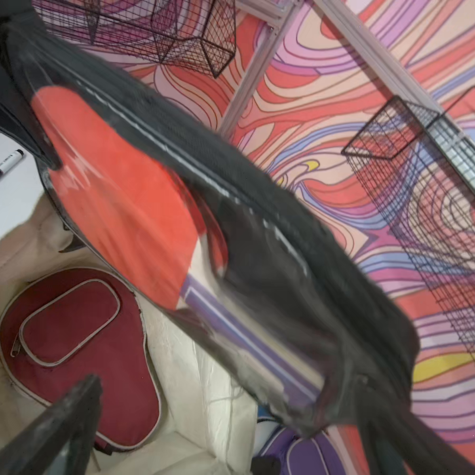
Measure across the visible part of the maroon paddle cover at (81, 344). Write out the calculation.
Actual size ~ 27.9 cm
Edge pixels: (17, 295), (162, 405)
Size in the image = sqrt((162 - 17)**2 + (405 - 295)**2) = 182 px
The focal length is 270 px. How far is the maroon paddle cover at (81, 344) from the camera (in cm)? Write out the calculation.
Distance from the camera = focal length * actual size / size in the image = 270 * 27.9 / 182 = 41.4 cm
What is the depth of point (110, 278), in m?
0.485
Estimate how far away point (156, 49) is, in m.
0.609
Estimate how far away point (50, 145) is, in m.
0.188
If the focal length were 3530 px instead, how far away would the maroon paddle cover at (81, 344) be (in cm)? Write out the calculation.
Distance from the camera = focal length * actual size / size in the image = 3530 * 27.9 / 182 = 541.1 cm
